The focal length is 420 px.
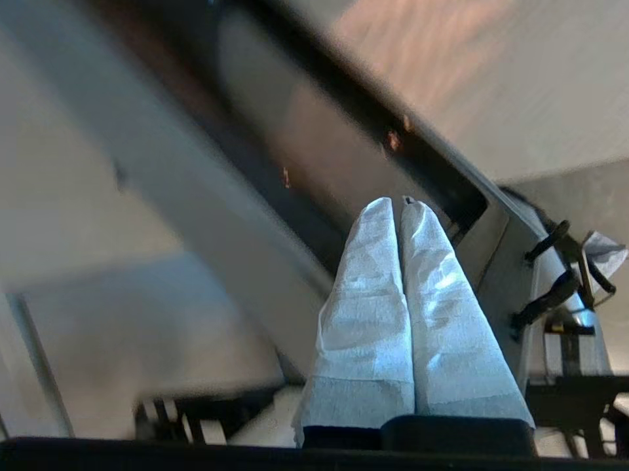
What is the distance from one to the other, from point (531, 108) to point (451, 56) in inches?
3.12

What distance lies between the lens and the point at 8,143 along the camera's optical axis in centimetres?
68.8

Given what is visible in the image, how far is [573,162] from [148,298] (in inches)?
43.59

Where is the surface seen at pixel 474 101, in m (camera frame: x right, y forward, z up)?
(0.134, 0.344, 0.113)

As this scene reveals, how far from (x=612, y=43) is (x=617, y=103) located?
0.043m

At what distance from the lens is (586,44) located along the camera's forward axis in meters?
0.296

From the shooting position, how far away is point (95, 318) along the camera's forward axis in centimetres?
106.4

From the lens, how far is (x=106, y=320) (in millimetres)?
1082

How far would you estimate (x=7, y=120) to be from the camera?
2.198 ft

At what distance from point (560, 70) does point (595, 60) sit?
0.024 m

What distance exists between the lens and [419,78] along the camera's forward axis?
36.1 centimetres

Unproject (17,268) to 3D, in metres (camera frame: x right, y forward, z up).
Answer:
(-0.523, 0.796, -0.059)

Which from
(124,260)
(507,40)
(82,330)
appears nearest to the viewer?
(507,40)

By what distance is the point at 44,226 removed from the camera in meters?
0.706

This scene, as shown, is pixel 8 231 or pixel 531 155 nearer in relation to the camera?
pixel 531 155

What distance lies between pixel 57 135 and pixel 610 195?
117.3 cm

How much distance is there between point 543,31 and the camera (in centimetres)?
30.7

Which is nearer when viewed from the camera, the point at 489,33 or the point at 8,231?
the point at 489,33

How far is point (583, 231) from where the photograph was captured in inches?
41.51

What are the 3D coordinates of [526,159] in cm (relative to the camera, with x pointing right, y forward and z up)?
(17.6, 33.6, 6.3)

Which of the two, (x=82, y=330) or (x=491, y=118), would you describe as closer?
(x=491, y=118)

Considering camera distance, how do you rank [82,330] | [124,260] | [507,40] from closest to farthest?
1. [507,40]
2. [124,260]
3. [82,330]

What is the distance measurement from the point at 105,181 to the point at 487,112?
0.497 metres
